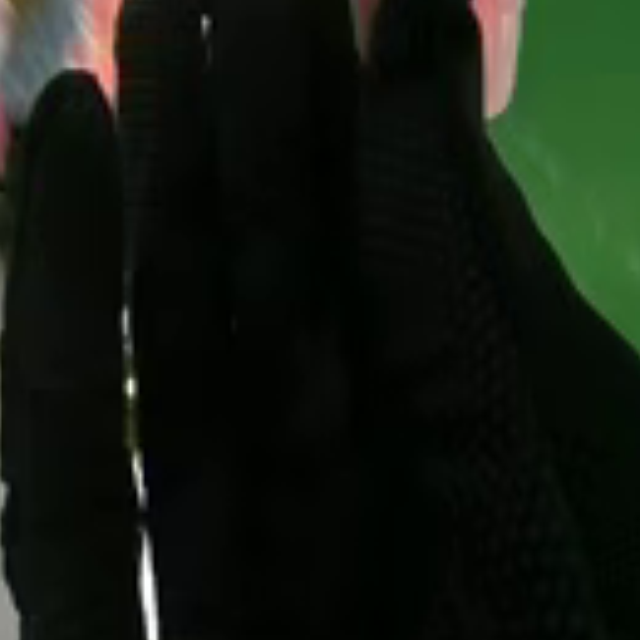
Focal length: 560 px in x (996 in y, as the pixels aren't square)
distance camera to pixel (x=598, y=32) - 116.8 cm
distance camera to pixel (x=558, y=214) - 122.9 cm
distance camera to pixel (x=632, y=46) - 116.2 cm
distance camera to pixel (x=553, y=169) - 121.9 cm
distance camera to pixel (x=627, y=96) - 117.7 cm
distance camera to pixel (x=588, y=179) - 121.1 cm
